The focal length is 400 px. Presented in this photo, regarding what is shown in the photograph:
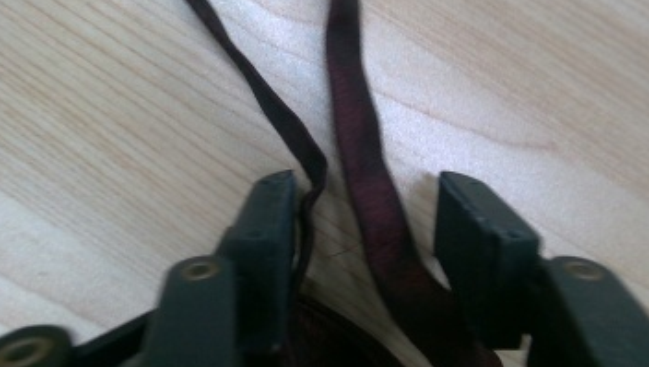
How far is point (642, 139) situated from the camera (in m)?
0.109

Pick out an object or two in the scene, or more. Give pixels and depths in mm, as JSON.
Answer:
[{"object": "dark strap", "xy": [360, 120], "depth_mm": 108}]

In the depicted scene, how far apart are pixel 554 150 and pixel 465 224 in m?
0.052

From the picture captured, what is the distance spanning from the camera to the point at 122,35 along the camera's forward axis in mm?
109

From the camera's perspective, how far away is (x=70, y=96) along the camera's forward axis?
0.360 feet

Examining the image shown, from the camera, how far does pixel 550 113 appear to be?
0.109 meters

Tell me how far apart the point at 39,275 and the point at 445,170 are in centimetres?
11.5

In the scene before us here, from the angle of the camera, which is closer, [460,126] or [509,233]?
[509,233]

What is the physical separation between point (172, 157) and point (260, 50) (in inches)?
1.48

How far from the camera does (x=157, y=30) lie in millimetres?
109

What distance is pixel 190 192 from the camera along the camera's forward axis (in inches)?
4.34

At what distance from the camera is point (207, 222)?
11.0 centimetres

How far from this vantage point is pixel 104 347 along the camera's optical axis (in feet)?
0.207

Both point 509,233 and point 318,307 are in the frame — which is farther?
point 318,307

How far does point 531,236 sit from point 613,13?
8.2 cm

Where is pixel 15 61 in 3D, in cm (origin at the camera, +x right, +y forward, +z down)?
(-8.3, 10.9, -3.3)

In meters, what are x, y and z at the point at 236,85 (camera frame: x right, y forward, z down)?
(-0.024, 0.109, -0.026)
